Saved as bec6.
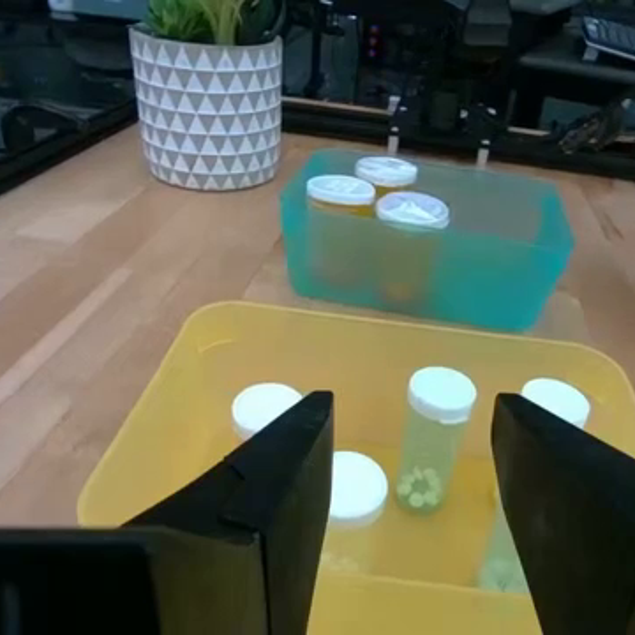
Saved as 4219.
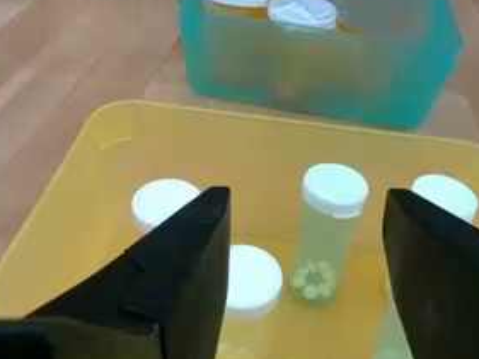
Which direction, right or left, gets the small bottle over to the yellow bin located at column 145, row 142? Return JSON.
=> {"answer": "left"}
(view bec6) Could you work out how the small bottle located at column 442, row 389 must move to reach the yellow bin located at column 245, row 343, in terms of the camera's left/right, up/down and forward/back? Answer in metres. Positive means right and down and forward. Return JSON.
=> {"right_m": -0.085, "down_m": -0.017, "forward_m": 0.036}
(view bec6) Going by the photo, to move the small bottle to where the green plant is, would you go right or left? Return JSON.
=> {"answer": "left"}
